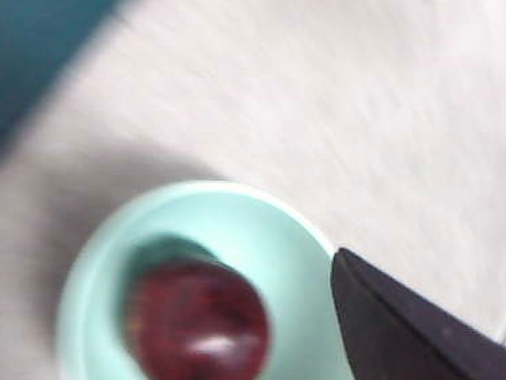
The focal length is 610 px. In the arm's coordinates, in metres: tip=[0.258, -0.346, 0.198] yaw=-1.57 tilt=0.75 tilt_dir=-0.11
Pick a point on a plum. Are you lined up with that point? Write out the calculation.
Plum: pixel (197, 330)
Going straight down, the gripper lands at: (136, 320)
Gap right in the picture ≈ 0.024 m
Gap up in the picture ≈ -0.005 m
Picture right, in the arm's axes = (cos(yaw), sin(yaw)) = (cos(-1.57), sin(-1.57)) = (0.001, -1.000)
Picture up, in the arm's axes = (-sin(yaw), cos(yaw)) = (1.000, 0.001)
Move = gap right × picture right + gap up × picture up = 0.024 × (0.001, -1.000) + (-0.005) × (1.000, 0.001) = (-0.005, -0.024) m
Goal = tip + move = (0.258, -0.346) + (-0.005, -0.024) = (0.253, -0.370) m
Distance to move = √((-0.005)² + (-0.024)²) = 0.025 m
Lined up (within 0.02 m)? 0.025 ≥ 0.02, so no
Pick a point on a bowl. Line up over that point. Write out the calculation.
Bowl: pixel (295, 249)
Going straight down, the gripper lands at: (136, 320)
Gap right in the picture ≈ 0.071 m
Gap up in the picture ≈ 0.030 m
Picture right, in the arm's axes = (cos(yaw), sin(yaw)) = (cos(-1.57), sin(-1.57)) = (0.001, -1.000)
Picture up, in the arm's axes = (-sin(yaw), cos(yaw)) = (1.000, 0.001)
Move = gap right × picture right + gap up × picture up = 0.071 × (0.001, -1.000) + 0.030 × (1.000, 0.001) = (0.030, -0.071) m
Goal = tip + move = (0.258, -0.346) + (0.030, -0.071) = (0.288, -0.417) m
Distance to move = √(0.030² + (-0.071)²) = 0.077 m
Lined up already (within 0.02 m)? 0.077 ≥ 0.02, so no
